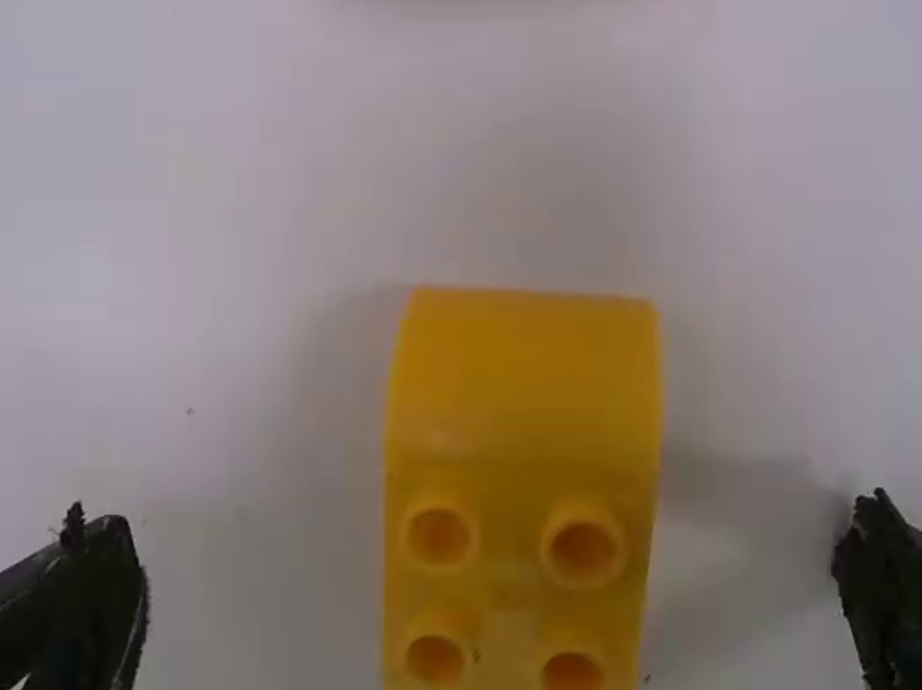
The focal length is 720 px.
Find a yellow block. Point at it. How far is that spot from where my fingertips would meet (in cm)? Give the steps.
Where the fingertips would meet: at (479, 555), depth ≈ 9.5 cm
Yellow block: at (524, 490), depth ≈ 7.9 cm
Ahead = object depth − fingertip depth = 7.9 − 9.5 = -1.6 cm
Right of the fingertips ≈ 0.5 cm
Down from the fingertips ≈ -1.3 cm
Distance = √(ahead² + right² + down²) = √((-1.6)² + 0.5² + (-1.3)²) = 2.1 cm
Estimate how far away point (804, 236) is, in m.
0.092
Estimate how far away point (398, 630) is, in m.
0.085
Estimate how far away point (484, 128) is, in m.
0.094
